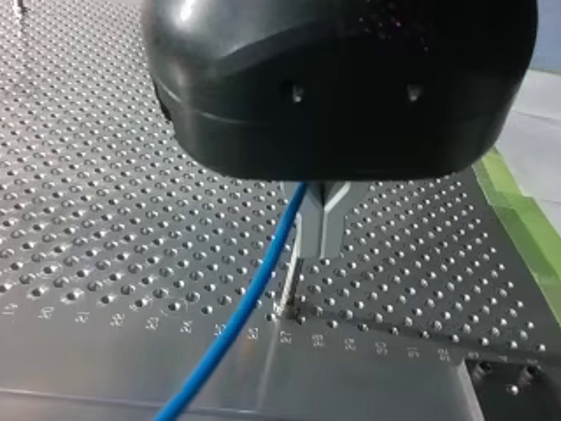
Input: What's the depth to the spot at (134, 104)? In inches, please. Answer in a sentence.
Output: From the lens, the spot at (134, 104) is about 21.1 in away.
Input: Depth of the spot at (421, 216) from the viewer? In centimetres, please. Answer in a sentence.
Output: The depth of the spot at (421, 216) is 45.4 cm.
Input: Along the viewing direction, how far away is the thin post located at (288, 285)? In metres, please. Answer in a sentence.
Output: In this image, the depth of the thin post located at (288, 285) is roughly 0.325 m.
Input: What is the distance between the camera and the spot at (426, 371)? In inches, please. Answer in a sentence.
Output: The spot at (426, 371) appears at a camera distance of 12.5 in.
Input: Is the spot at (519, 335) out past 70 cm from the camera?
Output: No
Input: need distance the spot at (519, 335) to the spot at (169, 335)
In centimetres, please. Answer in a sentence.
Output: The direct distance between the spot at (519, 335) and the spot at (169, 335) works out to 23.1 cm.
